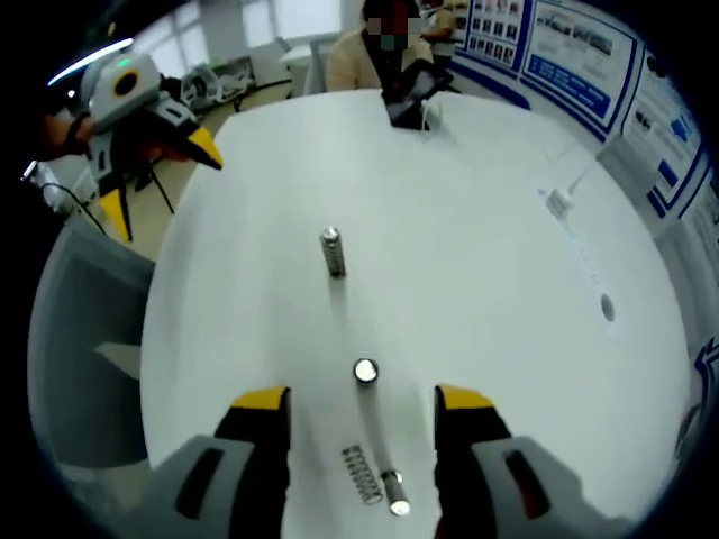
farther one between the point at <494, 288> and the point at <198, 377> = point at <494, 288>
extra camera distance the point at <175, 307> compared to the point at <321, 235> (mm) = 31
closer: the point at <482, 330> or the point at <433, 265> = point at <482, 330>
depth to the point at <563, 325> (mm) = 183
the point at <563, 325>–the point at <321, 235> distance (mm) = 260
